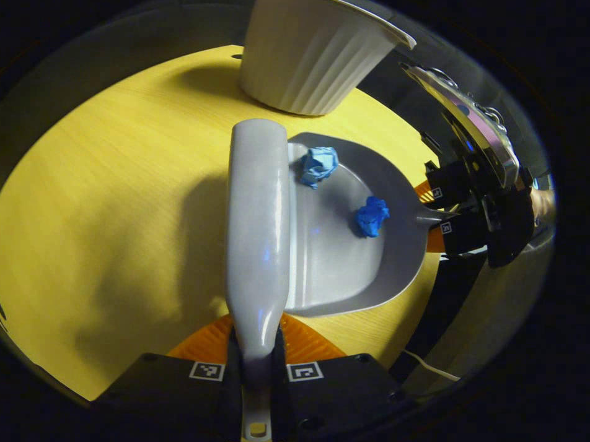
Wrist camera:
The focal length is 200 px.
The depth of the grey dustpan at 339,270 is 211 millimeters.
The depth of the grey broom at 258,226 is 96 millimeters.
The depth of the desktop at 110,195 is 141 millimeters.
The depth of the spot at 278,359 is 74 millimeters.
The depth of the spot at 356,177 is 257 millimeters.
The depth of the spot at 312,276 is 199 millimeters.
